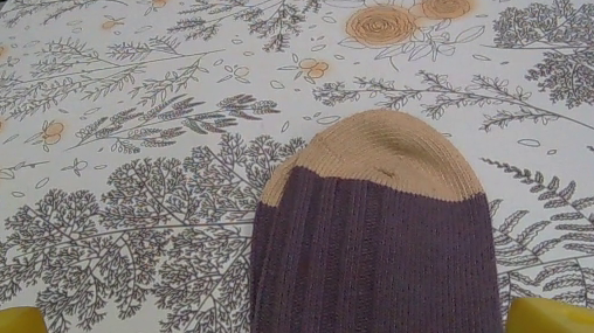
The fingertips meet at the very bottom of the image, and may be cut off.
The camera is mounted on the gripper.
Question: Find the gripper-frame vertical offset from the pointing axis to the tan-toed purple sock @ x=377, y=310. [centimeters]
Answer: Down: 3.6 cm

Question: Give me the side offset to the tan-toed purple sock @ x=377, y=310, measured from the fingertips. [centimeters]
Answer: Right: 3.5 cm

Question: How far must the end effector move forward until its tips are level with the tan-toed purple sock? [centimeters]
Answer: Around 4.2 cm

